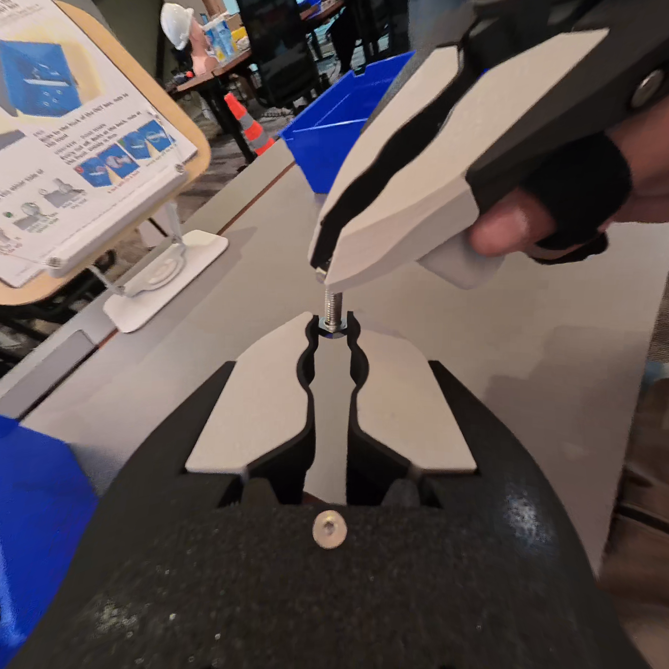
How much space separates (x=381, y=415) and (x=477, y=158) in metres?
0.072

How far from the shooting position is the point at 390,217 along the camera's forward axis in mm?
85

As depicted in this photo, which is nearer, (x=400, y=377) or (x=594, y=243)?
(x=400, y=377)

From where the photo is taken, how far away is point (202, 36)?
213.8cm

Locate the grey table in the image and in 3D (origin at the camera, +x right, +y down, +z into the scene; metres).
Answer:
[470,343], at (0.114, 0.008, 0.235)

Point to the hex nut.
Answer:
(320, 274)

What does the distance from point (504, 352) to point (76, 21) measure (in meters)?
0.616

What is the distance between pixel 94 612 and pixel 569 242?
0.473 feet

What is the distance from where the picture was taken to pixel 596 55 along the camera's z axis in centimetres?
6.3

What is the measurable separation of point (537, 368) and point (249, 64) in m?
3.051

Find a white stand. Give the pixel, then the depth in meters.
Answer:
(162, 280), 0.478 meters

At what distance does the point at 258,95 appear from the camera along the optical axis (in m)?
2.412

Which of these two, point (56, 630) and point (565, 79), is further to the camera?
point (565, 79)

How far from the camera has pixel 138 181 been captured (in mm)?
370

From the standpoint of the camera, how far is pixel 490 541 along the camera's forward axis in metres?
0.048

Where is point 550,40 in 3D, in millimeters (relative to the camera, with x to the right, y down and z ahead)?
(56, -77, 73)

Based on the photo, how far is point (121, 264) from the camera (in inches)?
103.81

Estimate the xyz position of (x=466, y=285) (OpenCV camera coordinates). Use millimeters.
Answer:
(54, -20, 115)

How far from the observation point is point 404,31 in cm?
174.8

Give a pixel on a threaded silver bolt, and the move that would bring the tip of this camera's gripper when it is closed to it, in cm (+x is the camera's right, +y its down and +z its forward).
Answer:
(333, 302), offset (0.1, -0.5, -2.0)

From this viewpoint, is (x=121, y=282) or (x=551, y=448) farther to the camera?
(x=121, y=282)
